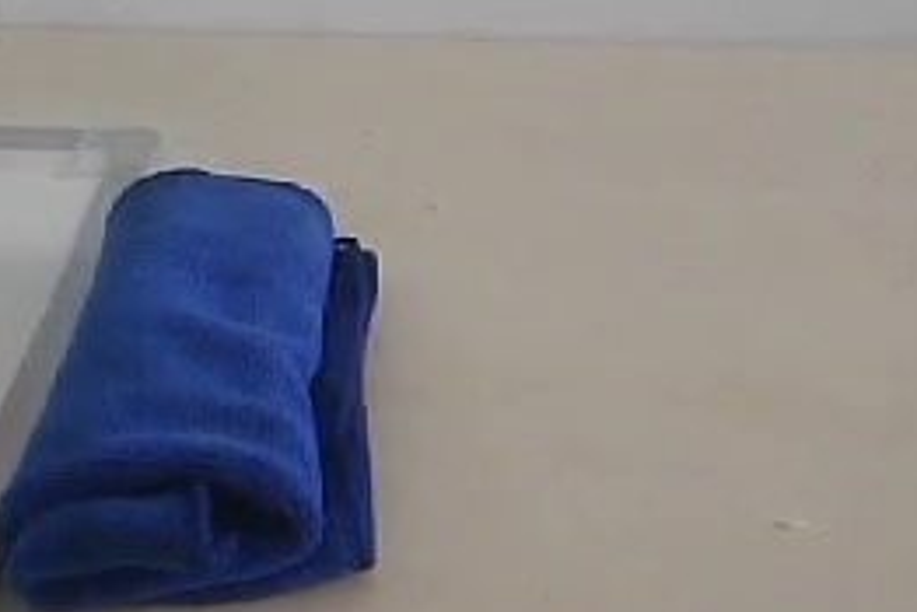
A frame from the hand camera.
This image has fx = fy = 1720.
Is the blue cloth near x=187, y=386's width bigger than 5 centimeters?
yes
